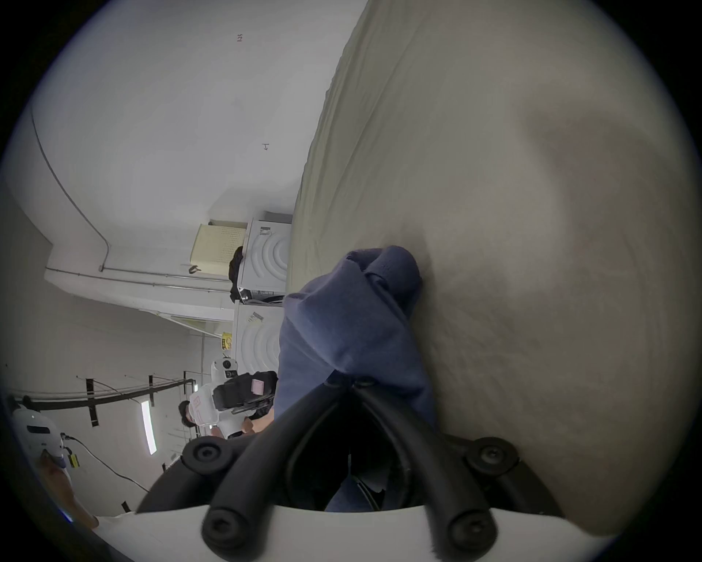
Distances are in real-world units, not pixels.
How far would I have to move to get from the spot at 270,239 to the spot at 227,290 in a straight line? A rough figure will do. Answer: 1.0 meters
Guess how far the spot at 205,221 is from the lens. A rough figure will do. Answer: 1.5 meters
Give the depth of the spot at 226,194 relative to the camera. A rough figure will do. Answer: 1.3 meters
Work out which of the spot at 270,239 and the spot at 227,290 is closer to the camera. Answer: the spot at 270,239
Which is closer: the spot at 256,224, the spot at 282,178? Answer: the spot at 282,178
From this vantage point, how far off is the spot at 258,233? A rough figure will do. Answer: 1.4 meters
